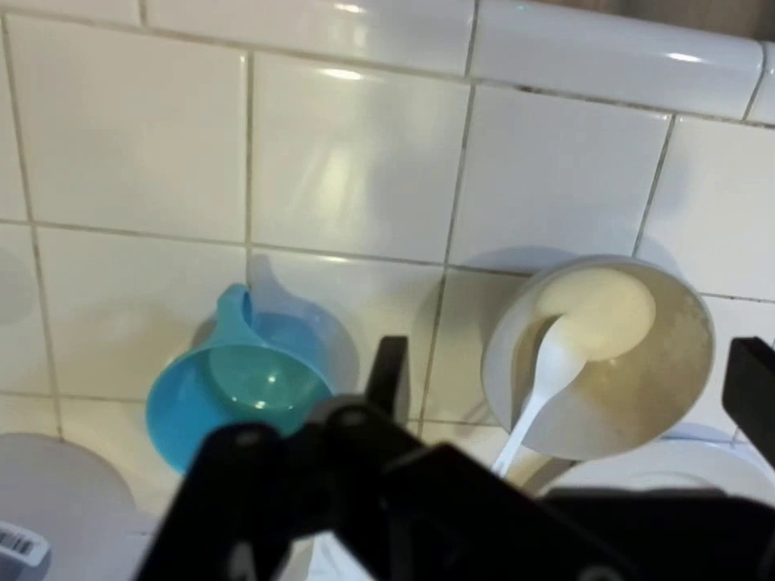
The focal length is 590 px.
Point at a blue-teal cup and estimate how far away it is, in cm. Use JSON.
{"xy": [247, 378], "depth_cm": 35.9}
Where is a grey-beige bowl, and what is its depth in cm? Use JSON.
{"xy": [634, 392], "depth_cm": 34.8}
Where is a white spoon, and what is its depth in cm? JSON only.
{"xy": [559, 357], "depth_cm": 34.6}
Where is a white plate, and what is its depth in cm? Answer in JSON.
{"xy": [670, 462], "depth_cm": 41.1}
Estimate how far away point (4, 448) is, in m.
0.36
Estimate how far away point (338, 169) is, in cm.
32.3
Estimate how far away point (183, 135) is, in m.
0.31
